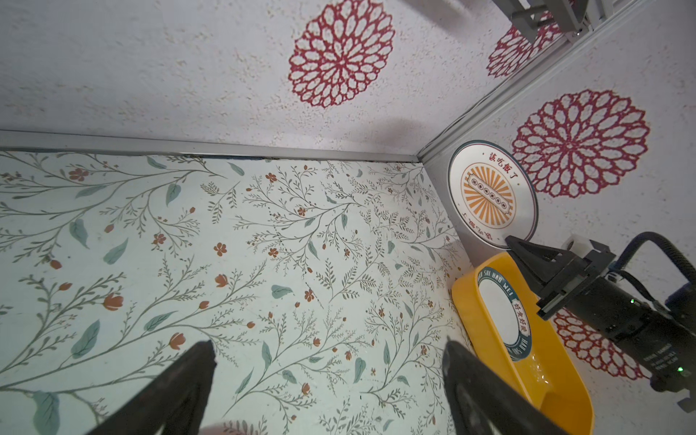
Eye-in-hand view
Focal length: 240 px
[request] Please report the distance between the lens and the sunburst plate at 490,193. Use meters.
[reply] 0.419 meters
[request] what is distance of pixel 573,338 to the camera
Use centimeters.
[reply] 55.5 centimeters
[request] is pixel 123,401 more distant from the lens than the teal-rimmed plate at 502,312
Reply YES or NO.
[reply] NO
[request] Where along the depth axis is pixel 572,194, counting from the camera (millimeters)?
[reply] 533 millimeters
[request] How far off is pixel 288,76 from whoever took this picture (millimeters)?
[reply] 364 millimeters
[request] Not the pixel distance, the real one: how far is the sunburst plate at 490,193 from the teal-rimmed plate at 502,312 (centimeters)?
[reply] 30.0 centimeters
